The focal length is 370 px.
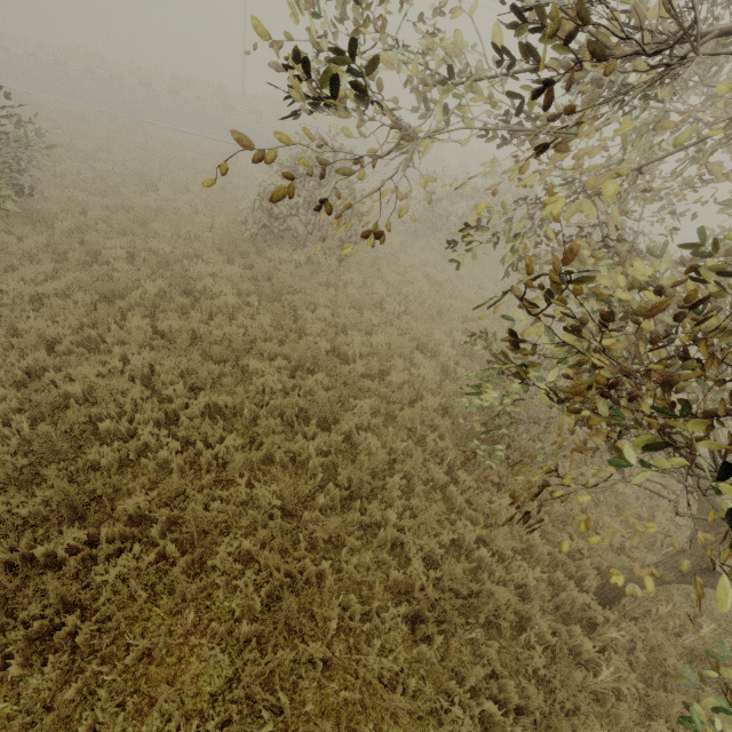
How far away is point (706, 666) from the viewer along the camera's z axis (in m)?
4.94

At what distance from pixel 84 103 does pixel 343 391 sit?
87.0 feet

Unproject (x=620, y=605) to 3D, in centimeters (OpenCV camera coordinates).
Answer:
(381, 359, 548)

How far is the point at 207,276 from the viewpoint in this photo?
32.4 ft

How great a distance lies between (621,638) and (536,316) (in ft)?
17.2

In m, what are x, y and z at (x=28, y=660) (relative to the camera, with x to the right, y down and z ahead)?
(-3.62, 3.15, 3.92)

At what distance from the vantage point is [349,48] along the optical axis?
158 centimetres

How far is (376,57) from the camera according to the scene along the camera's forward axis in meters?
1.64

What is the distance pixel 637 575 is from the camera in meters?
2.02

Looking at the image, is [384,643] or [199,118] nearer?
[384,643]

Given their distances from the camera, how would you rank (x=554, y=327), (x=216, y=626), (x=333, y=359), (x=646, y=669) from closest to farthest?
1. (x=216, y=626)
2. (x=646, y=669)
3. (x=333, y=359)
4. (x=554, y=327)

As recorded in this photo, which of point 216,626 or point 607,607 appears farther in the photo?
point 607,607

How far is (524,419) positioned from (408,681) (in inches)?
157

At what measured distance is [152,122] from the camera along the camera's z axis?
2148 centimetres

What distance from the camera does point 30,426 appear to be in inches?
233

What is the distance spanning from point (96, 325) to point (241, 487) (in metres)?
5.30

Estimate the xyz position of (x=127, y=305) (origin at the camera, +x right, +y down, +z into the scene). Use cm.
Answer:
(-553, -139, 849)

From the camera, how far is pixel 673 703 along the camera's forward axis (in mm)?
4535

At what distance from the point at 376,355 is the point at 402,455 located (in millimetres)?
2659

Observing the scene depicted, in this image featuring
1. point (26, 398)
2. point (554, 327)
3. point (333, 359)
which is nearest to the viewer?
point (26, 398)

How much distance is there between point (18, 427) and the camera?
569 centimetres

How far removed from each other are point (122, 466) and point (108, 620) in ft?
7.16

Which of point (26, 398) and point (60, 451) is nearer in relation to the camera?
point (60, 451)
